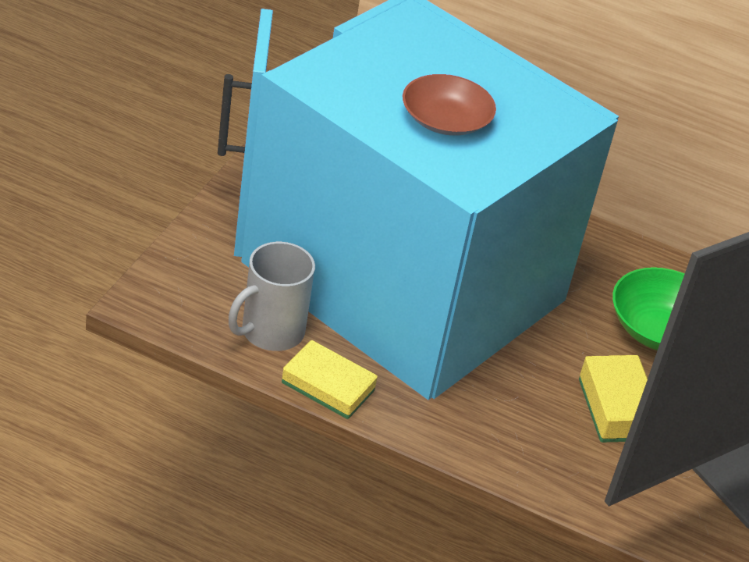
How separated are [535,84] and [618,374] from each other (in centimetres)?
35.5

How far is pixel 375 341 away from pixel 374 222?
168 mm

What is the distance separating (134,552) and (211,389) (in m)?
0.36

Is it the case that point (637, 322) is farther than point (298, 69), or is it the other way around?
point (637, 322)

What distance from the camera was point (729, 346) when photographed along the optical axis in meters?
1.68

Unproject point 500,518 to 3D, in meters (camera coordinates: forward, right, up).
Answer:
(2.651, 0.201, -0.378)

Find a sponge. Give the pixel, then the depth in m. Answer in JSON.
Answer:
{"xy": [329, 379], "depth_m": 1.921}

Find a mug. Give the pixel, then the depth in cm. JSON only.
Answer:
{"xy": [272, 302], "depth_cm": 192.7}

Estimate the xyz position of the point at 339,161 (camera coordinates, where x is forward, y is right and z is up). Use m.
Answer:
(1.870, -0.040, 0.134)

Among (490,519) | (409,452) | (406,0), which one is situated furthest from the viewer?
(490,519)

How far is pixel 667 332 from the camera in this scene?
5.251 ft

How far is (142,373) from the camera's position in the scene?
2778 mm

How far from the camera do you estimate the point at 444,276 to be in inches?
72.27

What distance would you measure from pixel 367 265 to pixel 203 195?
34.4cm

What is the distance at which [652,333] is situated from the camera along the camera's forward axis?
6.844 feet

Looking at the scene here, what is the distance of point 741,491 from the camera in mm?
1902

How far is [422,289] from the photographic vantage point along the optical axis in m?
1.87

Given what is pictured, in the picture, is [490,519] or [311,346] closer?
[311,346]

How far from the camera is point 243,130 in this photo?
329.4 centimetres
